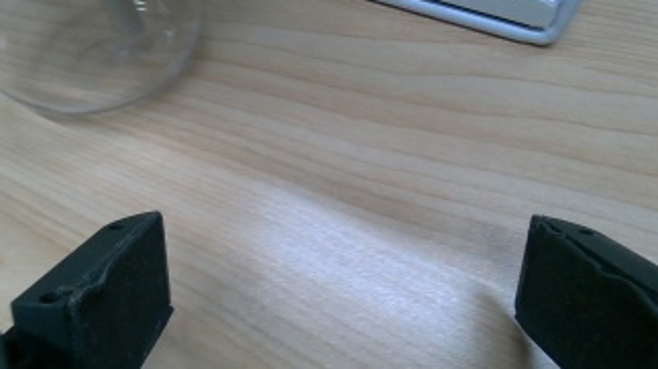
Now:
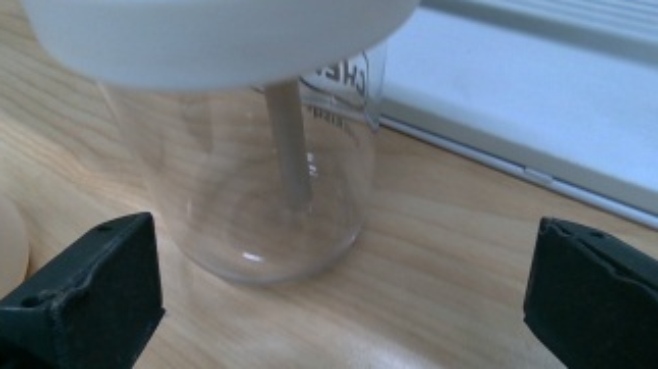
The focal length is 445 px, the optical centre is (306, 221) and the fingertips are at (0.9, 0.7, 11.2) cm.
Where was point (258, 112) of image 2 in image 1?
out of view
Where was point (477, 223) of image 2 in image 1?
[325, 45]
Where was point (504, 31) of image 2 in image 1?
out of view
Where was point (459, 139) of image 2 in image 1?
out of view
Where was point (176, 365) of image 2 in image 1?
out of view
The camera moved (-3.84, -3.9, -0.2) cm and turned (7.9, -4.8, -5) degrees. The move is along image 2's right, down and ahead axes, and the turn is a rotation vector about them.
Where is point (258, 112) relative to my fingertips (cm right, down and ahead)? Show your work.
Same point in image 1: out of view, so can't triangulate
Estimated depth: about 12.3 cm
Right of the camera = (x - centre x) * depth / focal length = (258 - 306) * 12.3 / 445 = -1.3 cm
Down from the camera = (y - centre y) * depth / focal length = (112 - 221) * 12.3 / 445 = -3.0 cm
From the fingertips = (right, down, depth) - fingertips = (-1.3, -3.0, 12.3) - (0.9, 0.7, 11.2) = (-2.2, -3.7, 1.1) cm
Would closing now pinch that exact spot? no
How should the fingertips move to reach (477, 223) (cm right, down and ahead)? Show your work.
Same point in image 1: (325, 45)
Lens distortion: small
Without the rotation = (325, 45) rotated by (-7.9, 4.8, 5) degrees = (373, 115)
Shift in y = 115 - 223 = -108 px
Pixels from centre = 115 - 221 = -106 px
Depth = (focal length * move down - pixels from centre * move ahead) / shift = (445 * (-3.9) - (-106) * (-0.2)) / (-108) = (-1735.5 - 21.2) / (-108) = -1756.7 / (-108) = 16.3 cm
Right of the camera = (x - centre x) * depth / focal length = (477 - 306) * 16.3 / 445 = 6.3 cm
Down from the camera = (y - centre y) * depth / focal length = (223 - 221) * 16.3 / 445 = 0.1 cm
From the fingertips = (right, down, depth) - fingertips = (6.3, 0.1, 16.3) - (0.9, 0.7, 11.2) = (5.4, -0.6, 5.1) cm
Would closing now pinch that exact spot? no
